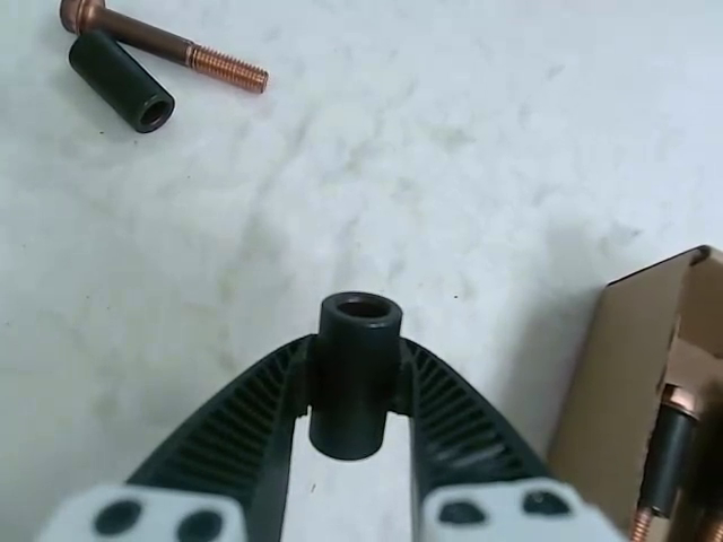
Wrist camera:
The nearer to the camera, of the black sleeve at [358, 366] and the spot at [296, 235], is the black sleeve at [358, 366].
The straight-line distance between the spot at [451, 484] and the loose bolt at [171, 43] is 18 centimetres.
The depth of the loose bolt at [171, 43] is 19 centimetres.
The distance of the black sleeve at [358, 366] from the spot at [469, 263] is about 10 centimetres.
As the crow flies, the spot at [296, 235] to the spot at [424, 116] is 8 centimetres.
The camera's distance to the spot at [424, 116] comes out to 22 centimetres.
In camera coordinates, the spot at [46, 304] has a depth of 16 centimetres.
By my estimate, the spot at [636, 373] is 16 centimetres from the camera.
